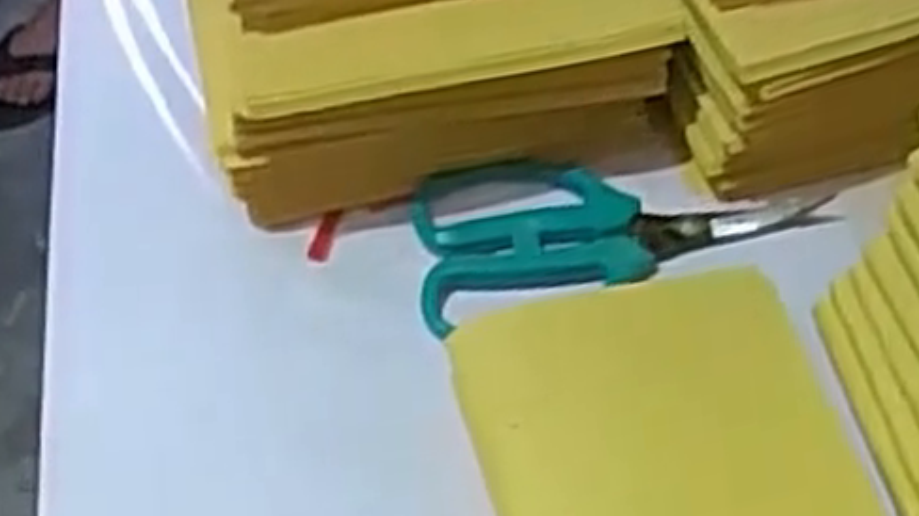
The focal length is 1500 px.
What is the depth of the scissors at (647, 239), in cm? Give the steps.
Opposite edges: (422, 318), (835, 196)
Real span across the view ~ 16.0 cm
Span in the image = sqrt((835 - 422)**2 + (318 - 196)**2) = 431 px
Distance = focal length * real span / span in the image = 1500 * 16.0 / 431 = 55.7 cm
